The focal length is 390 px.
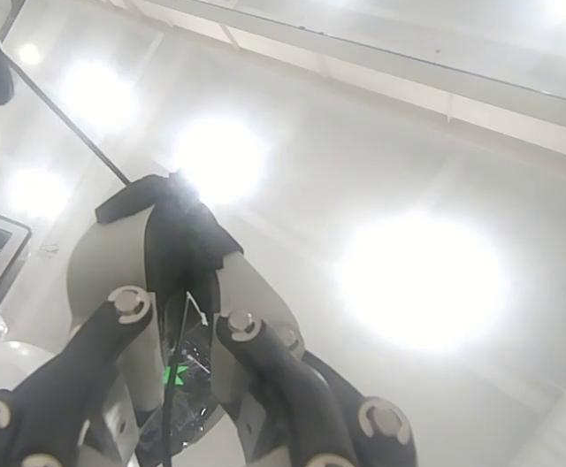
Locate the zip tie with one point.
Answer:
[73,128]

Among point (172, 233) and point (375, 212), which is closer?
point (172, 233)

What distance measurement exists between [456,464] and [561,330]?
1.671m

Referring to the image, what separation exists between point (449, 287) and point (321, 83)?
2631mm

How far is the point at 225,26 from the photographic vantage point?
4506 mm

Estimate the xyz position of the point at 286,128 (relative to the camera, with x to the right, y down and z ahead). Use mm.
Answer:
(-19, -1275, 4855)

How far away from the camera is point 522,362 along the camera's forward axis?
4532mm

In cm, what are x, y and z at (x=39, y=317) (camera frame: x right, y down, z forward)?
(-294.7, 102.6, 424.0)

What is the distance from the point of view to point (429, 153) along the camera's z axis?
4.628 meters

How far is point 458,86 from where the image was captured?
13.620ft

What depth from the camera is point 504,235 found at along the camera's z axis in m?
4.535

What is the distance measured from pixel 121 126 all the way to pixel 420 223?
370.5 cm

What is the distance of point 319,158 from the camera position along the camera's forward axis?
15.773 feet

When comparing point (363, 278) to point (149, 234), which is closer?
point (149, 234)

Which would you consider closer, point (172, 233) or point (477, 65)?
point (172, 233)

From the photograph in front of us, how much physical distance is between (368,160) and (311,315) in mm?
1881

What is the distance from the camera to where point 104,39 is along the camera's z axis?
4.776 metres

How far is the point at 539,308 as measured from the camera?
4.496 meters
